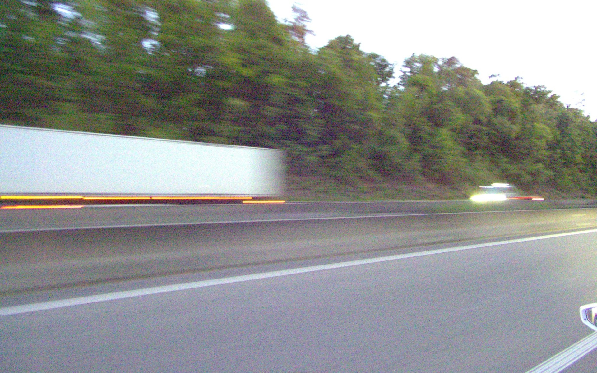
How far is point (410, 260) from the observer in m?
6.72

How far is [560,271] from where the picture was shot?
19.7ft

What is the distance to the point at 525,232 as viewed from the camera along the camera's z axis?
11189 millimetres

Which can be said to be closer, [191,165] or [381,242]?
[381,242]

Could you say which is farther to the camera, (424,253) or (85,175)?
(85,175)

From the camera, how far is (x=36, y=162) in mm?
13090

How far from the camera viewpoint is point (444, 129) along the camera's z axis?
168 ft

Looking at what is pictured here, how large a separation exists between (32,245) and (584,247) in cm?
1256

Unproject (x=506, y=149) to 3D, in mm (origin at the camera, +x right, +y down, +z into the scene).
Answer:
(46856, -8659, 69783)

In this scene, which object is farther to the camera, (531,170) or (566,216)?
(531,170)

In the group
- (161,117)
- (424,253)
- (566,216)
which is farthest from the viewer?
(161,117)

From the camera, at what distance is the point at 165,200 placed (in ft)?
53.1

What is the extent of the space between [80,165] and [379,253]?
1380 centimetres

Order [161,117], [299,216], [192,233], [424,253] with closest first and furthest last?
[192,233]
[424,253]
[299,216]
[161,117]

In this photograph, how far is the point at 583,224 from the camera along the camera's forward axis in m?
14.0

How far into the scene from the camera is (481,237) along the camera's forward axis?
968 cm

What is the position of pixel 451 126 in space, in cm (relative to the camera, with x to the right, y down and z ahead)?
(2747, -1077, 5562)

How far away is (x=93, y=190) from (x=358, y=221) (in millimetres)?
12847

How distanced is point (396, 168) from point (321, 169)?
1604 centimetres

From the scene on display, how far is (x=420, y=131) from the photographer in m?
57.7

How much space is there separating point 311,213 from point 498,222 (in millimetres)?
6646

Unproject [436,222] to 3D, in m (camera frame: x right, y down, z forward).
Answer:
(3.95, 0.93, 8.90)

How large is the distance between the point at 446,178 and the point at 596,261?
2050 inches
